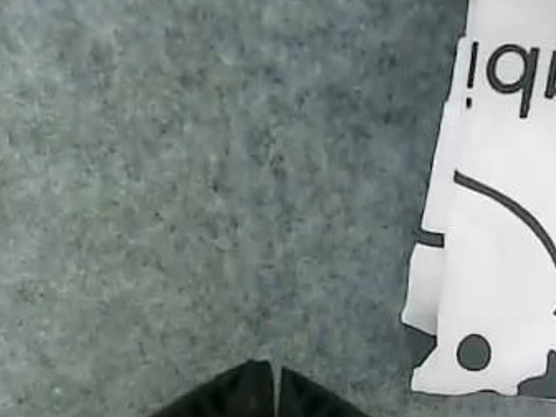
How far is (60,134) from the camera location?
23.0 centimetres

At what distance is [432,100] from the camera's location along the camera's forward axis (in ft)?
0.748

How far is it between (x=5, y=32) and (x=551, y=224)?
16.5cm

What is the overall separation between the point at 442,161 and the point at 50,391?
0.486 feet

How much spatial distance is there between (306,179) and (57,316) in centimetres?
9.2

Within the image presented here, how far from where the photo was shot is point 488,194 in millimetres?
209

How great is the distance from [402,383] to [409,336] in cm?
1.8

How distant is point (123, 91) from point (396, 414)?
0.451ft

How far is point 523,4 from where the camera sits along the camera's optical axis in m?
0.197

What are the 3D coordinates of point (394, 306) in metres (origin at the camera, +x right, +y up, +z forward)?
(0.038, -0.032, 0.242)

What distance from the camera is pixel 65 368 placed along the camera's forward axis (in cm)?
24.8

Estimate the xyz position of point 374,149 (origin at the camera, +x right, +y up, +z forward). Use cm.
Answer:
(3.0, 1.8, 23.1)

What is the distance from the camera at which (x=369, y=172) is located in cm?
23.3

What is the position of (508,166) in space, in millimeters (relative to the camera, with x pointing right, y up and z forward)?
(64, 12, 206)

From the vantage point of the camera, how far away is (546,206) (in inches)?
8.16

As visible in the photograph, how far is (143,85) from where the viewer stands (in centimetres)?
22.7

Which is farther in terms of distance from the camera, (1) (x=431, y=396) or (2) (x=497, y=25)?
(1) (x=431, y=396)

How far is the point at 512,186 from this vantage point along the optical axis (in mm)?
207

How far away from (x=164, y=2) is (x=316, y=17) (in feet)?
0.144
